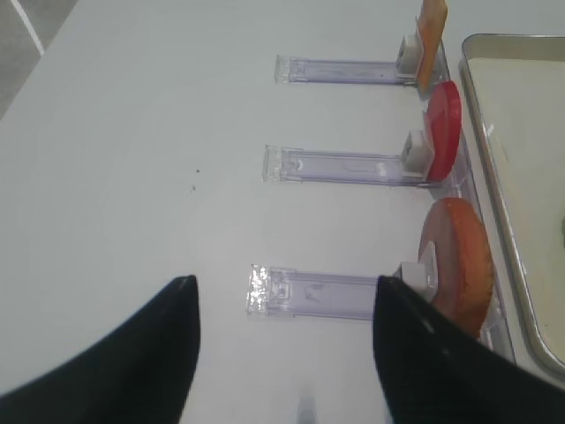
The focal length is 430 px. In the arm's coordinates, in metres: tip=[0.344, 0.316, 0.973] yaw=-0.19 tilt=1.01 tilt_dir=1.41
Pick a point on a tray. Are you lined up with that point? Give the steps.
Tray: at (513, 74)
Going straight down, the gripper lands at: (297, 413)
Offset right in the picture ≈ 0.220 m
Offset up in the picture ≈ 0.295 m
Picture right, in the arm's axes = (cos(yaw), sin(yaw)) = (cos(-0.19), sin(-0.19)) = (0.982, -0.189)
Picture up, in the arm's axes = (-sin(yaw), cos(yaw)) = (0.189, 0.982)
Move = offset right × picture right + offset up × picture up = 0.220 × (0.982, -0.189) + 0.295 × (0.189, 0.982) = (0.272, 0.248) m
Goal = tip + move = (0.344, 0.316) + (0.272, 0.248) = (0.616, 0.564) m
Distance to move = √(0.272² + 0.248²) = 0.368 m
Lined up (within 0.02 m)? 0.368 ≥ 0.02, so no
